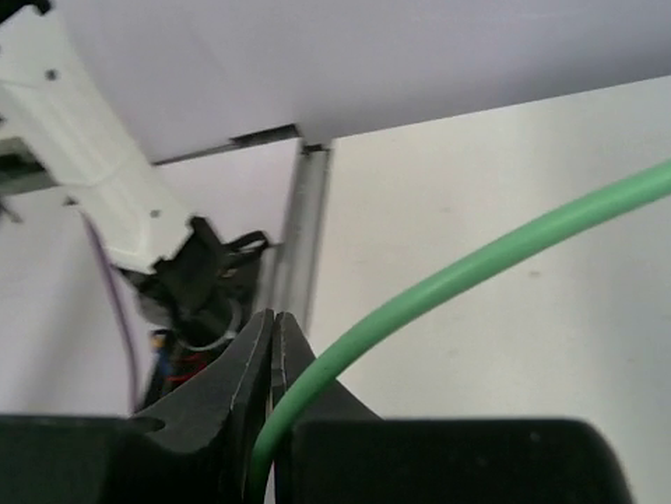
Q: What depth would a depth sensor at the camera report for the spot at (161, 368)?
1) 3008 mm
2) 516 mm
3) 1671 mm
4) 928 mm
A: 2) 516 mm
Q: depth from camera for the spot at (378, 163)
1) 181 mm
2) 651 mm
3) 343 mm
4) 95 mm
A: 2) 651 mm
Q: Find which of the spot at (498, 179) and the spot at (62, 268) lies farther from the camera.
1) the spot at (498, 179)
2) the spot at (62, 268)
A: 2) the spot at (62, 268)
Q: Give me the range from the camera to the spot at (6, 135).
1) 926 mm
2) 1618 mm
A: 1) 926 mm
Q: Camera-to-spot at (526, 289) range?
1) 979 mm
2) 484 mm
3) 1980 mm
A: 2) 484 mm
